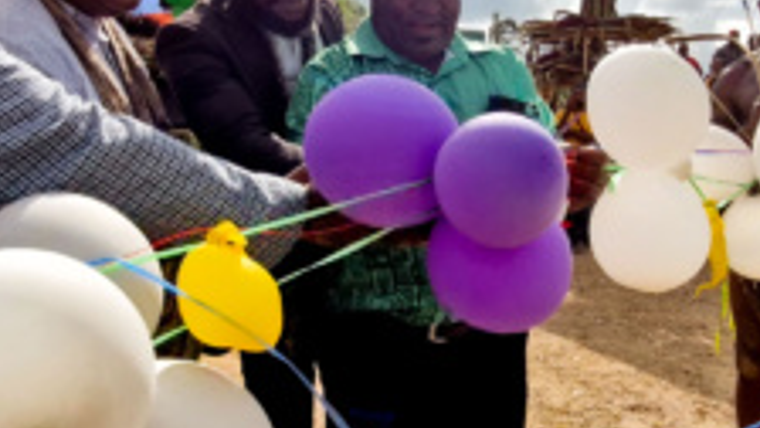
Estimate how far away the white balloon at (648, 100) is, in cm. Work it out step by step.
Endpoints: (585, 107), (711, 107)
Actual size ~ 29.1 cm
Size in pixels = 711 - 585 = 126 px
Focal length ~ 760 px
Depth = focal length * actual size / size in pixels = 760 * 29.1 / 126 = 175.5 cm
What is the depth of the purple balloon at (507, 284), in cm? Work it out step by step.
Endpoints: (426, 270), (573, 270)
Actual size ~ 29.0 cm
Size in pixels = 573 - 426 = 147 px
Depth = focal length * actual size / size in pixels = 760 * 29.0 / 147 = 149.9 cm
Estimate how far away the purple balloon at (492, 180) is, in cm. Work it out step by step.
Endpoints: (500, 112), (500, 248)
Actual size ~ 23.8 cm
Size in pixels = 248 - 112 = 136 px
Depth = focal length * actual size / size in pixels = 760 * 23.8 / 136 = 133.0 cm
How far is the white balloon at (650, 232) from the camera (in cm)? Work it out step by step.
Endpoints: (650, 170), (650, 293)
Actual size ~ 28.4 cm
Size in pixels = 293 - 170 = 123 px
Depth = focal length * actual size / size in pixels = 760 * 28.4 / 123 = 175.5 cm
